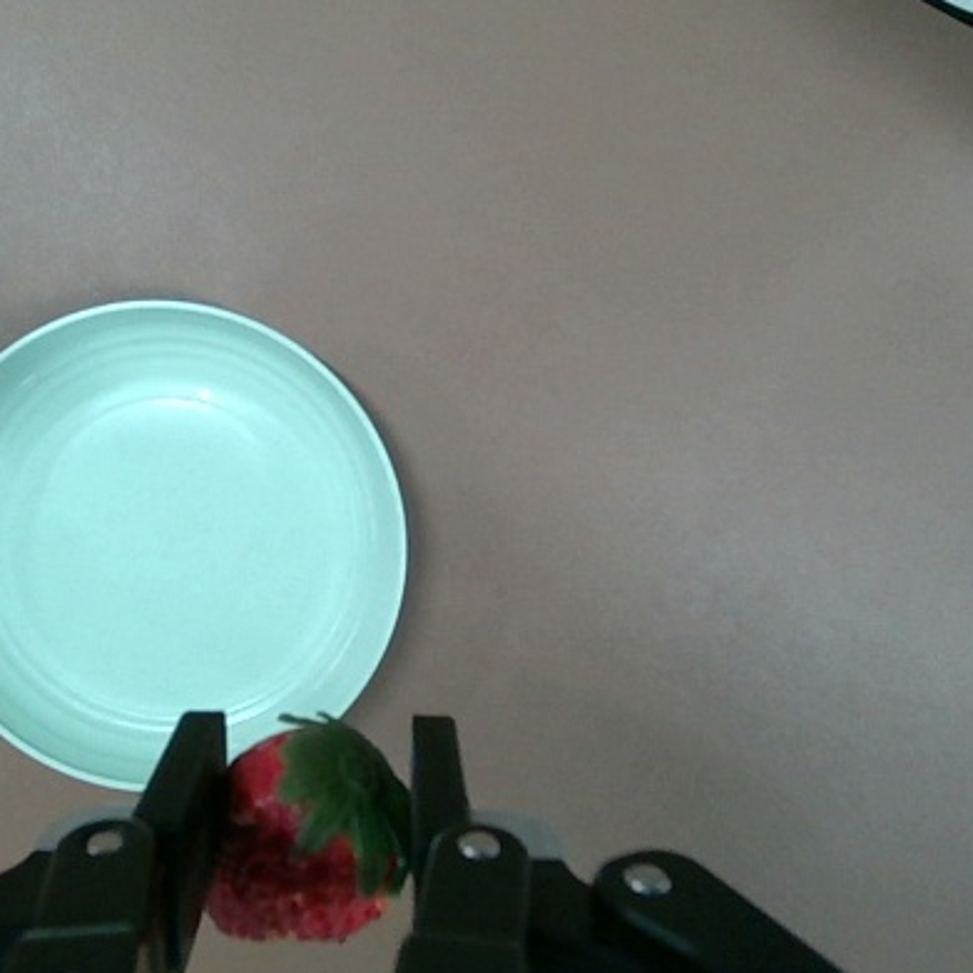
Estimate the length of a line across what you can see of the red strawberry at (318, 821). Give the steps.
Real size ≈ 3.1 cm
Endpoints: (299, 938), (336, 719)
Size in pixels = √((336 - 299)² + (938 - 719)²) = 222 px
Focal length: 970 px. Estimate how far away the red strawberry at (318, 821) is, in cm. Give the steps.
Depth = focal length × real size / size in pixels = 970 × 3.1 / 222 = 13.5 cm
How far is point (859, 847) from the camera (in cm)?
42.3
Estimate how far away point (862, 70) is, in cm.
40.0
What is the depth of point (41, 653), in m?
0.402
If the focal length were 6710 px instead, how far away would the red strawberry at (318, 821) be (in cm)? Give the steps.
Depth = focal length × real size / size in pixels = 6710 × 3.1 / 222 = 93.7 cm
